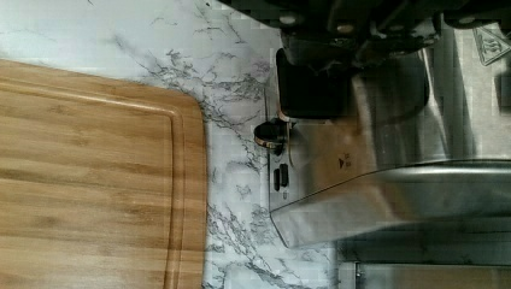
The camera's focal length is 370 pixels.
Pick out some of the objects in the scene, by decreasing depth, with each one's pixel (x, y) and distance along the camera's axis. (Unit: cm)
1. wooden cutting board: [103, 182]; 26.8 cm
2. silver toaster: [423, 136]; 15.5 cm

